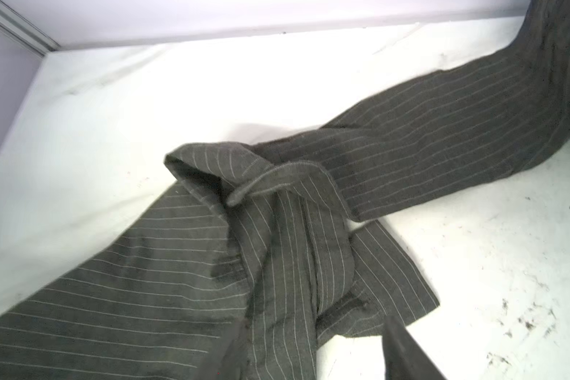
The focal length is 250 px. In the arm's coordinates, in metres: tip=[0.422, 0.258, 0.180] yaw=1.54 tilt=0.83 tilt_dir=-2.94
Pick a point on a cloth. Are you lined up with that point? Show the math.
Cloth: at (242, 246)
Spot straight below the gripper: (348, 302)
Error right in the image ≈ -0.102 m
Error up in the image ≈ 0.050 m
Image right, in the arm's axes = (cos(yaw), sin(yaw)) = (cos(1.54), sin(1.54)) = (0.031, 1.000)
Image up, in the arm's axes = (-sin(yaw), cos(yaw)) = (-1.000, 0.031)
Move = error right × image right + error up × image up = -0.102 × (0.031, 1.000) + 0.050 × (-1.000, 0.031) = (-0.053, -0.100) m
Target = tip + move = (0.422, 0.258) + (-0.053, -0.100) = (0.369, 0.158) m
Distance to move = √((-0.053)² + (-0.100)²) = 0.113 m
Lined up (within 0.02 m)? 0.113 ≥ 0.02, so no
